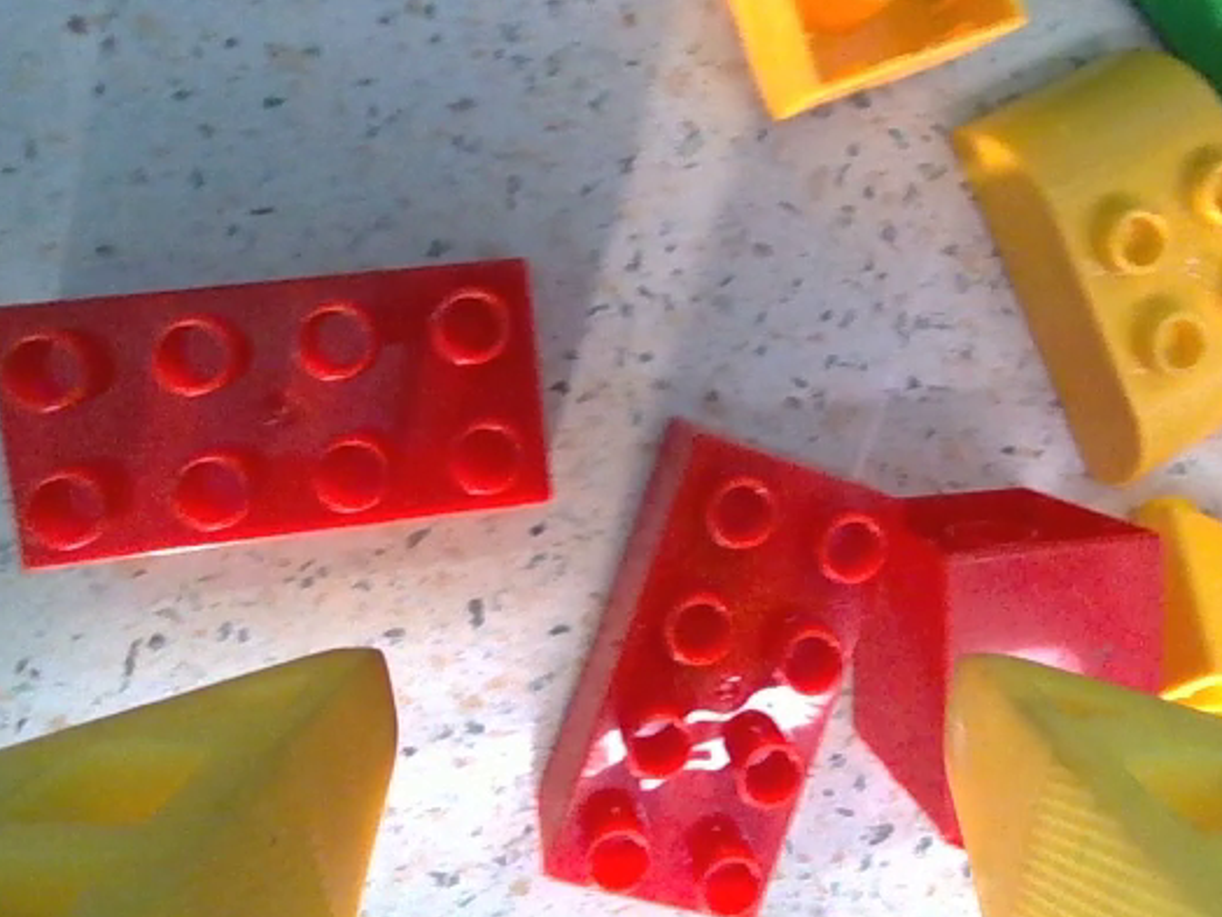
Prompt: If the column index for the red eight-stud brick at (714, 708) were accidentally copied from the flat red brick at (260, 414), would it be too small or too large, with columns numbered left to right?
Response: too small

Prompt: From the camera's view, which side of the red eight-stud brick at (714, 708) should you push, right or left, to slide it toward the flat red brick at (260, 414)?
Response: right

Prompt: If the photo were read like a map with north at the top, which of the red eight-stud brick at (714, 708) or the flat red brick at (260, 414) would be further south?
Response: the red eight-stud brick

